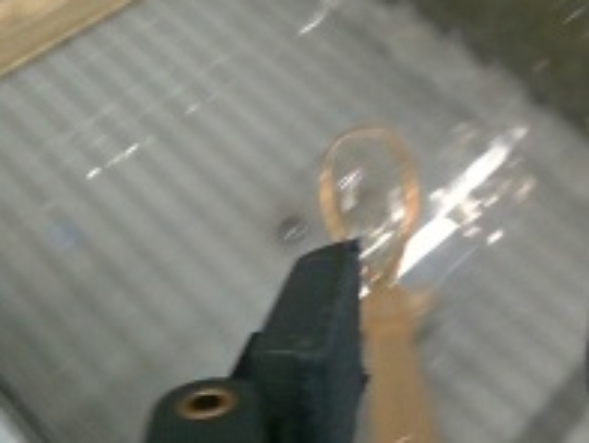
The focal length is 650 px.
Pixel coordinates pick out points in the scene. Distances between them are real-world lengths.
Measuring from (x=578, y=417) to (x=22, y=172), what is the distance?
185mm

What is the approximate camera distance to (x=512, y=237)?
7.77 inches

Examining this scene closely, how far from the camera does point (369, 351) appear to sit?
17.4cm

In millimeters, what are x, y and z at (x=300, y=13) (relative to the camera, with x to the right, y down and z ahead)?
(4, -77, 249)

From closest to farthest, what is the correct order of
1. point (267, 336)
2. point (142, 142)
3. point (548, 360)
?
point (267, 336), point (548, 360), point (142, 142)

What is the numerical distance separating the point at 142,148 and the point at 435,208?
0.317 feet

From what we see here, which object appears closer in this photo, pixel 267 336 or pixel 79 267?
pixel 267 336

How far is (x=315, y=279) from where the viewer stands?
0.299 feet

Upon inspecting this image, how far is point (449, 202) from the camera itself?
20.5cm

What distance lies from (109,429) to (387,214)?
3.92 inches

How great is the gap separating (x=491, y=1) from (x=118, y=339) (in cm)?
14.8

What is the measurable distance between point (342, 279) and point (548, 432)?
0.11 m

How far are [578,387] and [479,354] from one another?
30 millimetres

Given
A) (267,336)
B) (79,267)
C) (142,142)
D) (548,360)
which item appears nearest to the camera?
(267,336)

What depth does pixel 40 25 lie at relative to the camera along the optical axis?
0.808 feet

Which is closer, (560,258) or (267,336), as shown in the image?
(267,336)

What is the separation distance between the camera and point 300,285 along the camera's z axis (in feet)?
0.29

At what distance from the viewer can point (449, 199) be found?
0.21 meters

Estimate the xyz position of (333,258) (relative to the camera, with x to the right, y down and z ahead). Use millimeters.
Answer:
(6, 6, 98)

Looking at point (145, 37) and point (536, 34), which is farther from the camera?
point (145, 37)

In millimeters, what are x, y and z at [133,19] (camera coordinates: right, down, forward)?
(-56, -73, 252)

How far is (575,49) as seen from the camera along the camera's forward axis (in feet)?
0.60

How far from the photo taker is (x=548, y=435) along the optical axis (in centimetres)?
16.7
